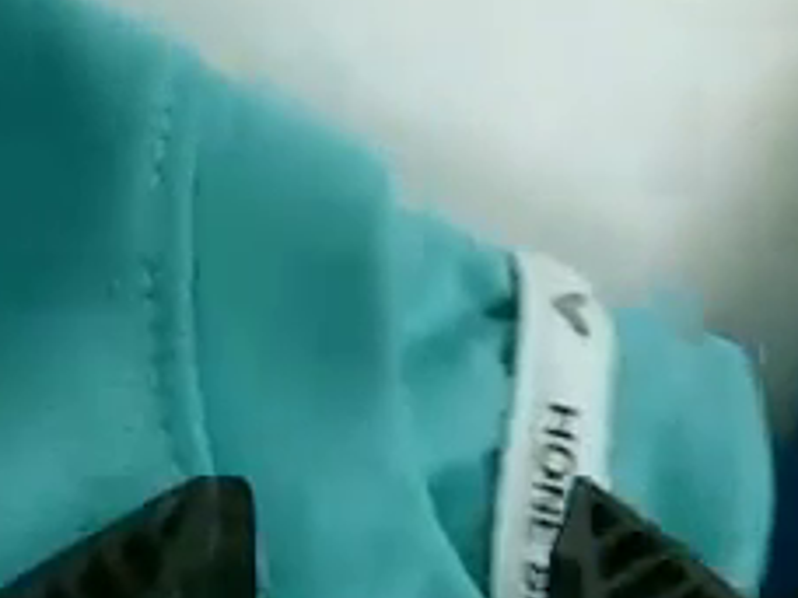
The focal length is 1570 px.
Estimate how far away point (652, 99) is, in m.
0.183
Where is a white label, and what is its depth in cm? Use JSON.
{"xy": [565, 340], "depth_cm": 16.1}
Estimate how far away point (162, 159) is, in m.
0.154
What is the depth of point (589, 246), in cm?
18.2
